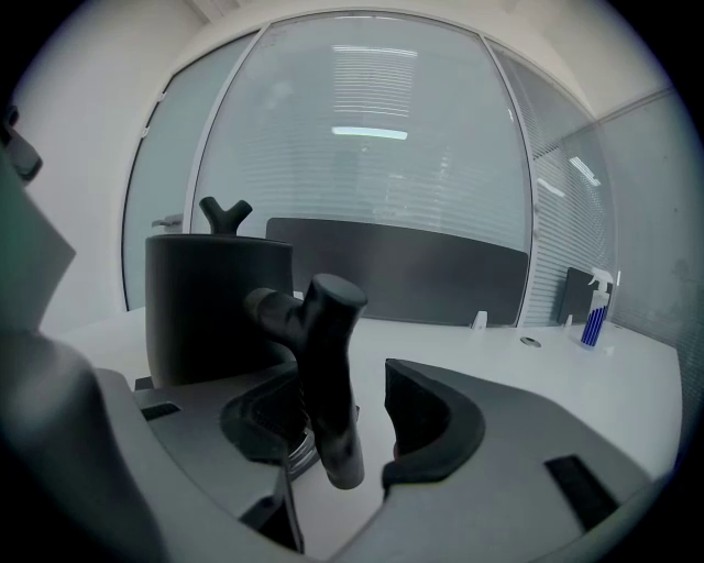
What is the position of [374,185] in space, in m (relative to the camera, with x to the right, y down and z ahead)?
(0.064, -0.257, 0.419)

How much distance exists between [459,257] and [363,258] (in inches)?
10.12

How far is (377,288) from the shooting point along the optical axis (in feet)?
1.396

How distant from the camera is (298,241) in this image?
42.1 centimetres

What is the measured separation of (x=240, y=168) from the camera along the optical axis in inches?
17.14

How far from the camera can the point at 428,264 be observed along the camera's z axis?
40.5 centimetres

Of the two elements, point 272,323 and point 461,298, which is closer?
point 272,323

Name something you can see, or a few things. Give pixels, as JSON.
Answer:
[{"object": "glass wall", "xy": [363, 155]}]

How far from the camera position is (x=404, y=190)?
16.33 inches

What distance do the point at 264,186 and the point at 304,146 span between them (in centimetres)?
17.1

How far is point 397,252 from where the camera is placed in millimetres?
407

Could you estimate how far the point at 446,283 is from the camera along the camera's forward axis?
0.409 meters

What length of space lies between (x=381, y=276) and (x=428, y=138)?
446 millimetres

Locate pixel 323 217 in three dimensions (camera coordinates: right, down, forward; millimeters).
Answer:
(-76, -172, 441)

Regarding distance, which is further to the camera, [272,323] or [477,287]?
[477,287]

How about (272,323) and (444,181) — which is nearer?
(272,323)

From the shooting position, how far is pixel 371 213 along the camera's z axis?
431mm

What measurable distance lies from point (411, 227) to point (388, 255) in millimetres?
111
